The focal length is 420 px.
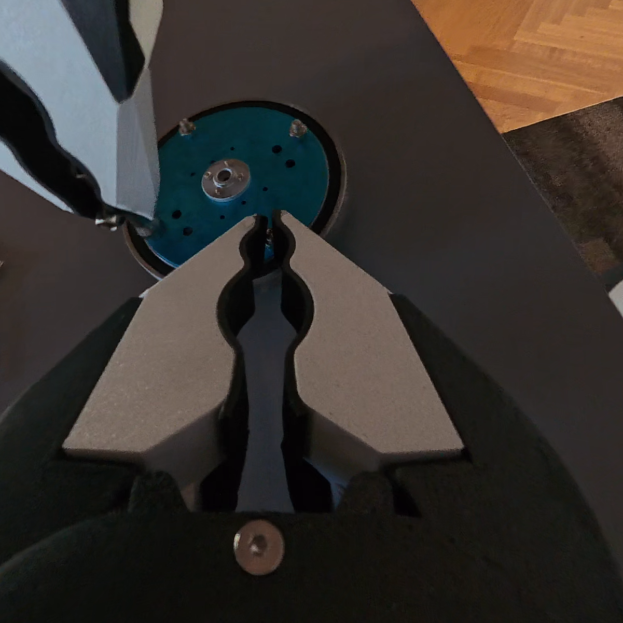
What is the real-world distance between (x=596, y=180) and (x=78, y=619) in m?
1.749

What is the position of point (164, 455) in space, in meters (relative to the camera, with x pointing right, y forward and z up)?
(-0.023, 0.067, -0.022)

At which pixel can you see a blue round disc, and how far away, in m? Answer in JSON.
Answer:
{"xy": [259, 146], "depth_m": 0.165}

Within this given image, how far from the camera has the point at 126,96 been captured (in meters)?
0.081

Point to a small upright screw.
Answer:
(267, 235)

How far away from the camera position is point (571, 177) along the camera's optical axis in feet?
4.743

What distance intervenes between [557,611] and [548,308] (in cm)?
12.4

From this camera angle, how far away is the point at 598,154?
4.794 ft

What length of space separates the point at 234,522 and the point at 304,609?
0.012 metres

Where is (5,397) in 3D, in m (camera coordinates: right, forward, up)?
(-0.130, 0.171, -0.035)

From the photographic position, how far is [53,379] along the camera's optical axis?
0.244ft

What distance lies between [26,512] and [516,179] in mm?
189

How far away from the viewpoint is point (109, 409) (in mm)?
71

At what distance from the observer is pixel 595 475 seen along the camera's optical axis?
14.1cm

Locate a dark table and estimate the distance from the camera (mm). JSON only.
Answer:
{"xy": [313, 0], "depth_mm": 230}

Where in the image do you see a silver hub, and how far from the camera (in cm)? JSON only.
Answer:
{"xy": [224, 178], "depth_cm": 16.1}

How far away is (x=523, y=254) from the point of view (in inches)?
6.49

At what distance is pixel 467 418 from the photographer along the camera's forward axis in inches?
2.95
